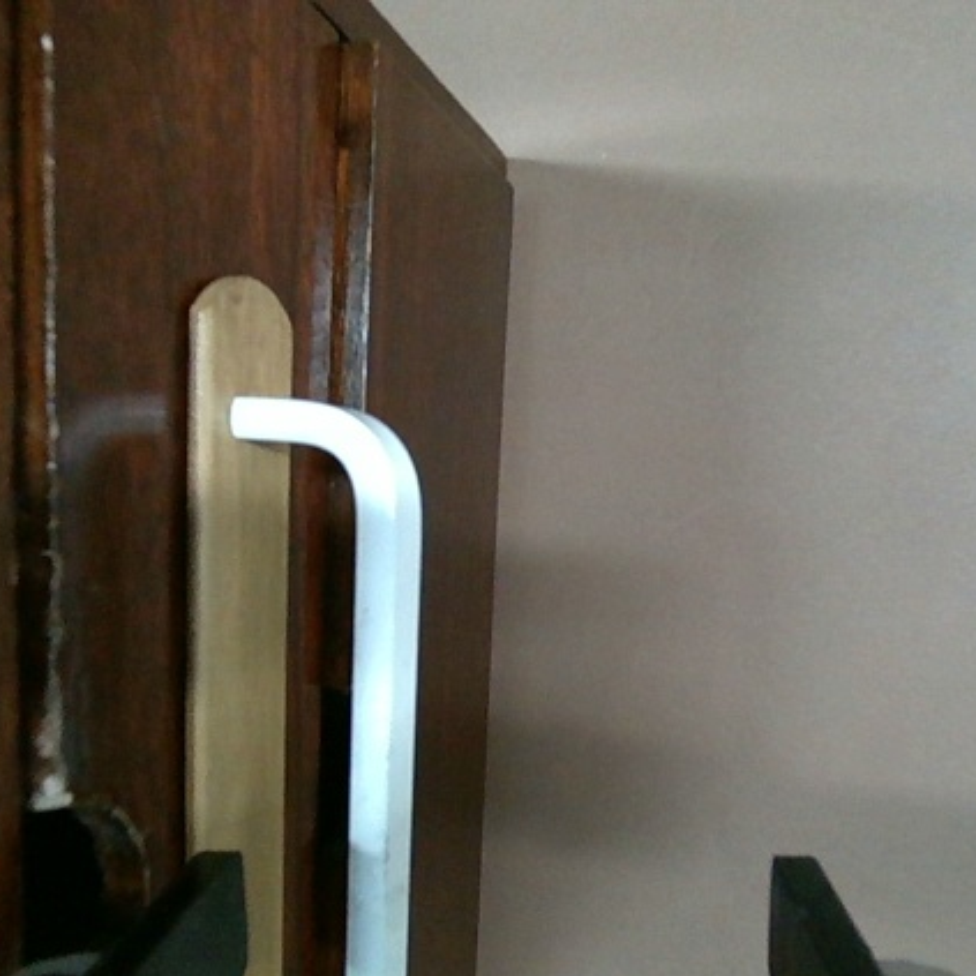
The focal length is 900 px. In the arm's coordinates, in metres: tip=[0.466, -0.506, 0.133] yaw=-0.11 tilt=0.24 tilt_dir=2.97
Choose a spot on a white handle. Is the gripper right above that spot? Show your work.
White handle: at (358, 439)
Where the gripper would land: (634, 715)
Offset right in the picture ≈ -0.020 m
Offset up in the picture ≈ 0.084 m
Picture right, in the arm's axes = (cos(yaw), sin(yaw)) = (cos(-0.11), sin(-0.11)) = (0.994, -0.110)
Picture up, in the arm's axes = (-sin(yaw), cos(yaw)) = (0.110, 0.994)
Move = offset right * picture right + offset up * picture up = -0.020 * (0.994, -0.110) + 0.084 * (0.110, 0.994) = (-0.011, 0.086) m
New position = tip + move = (0.466, -0.506) + (-0.011, 0.086) = (0.455, -0.420) m
Length of the move = sqrt((-0.011)^2 + 0.086^2) = 0.087 m
Lined up (within 0.02 m)? 0.087 >= 0.02, so no
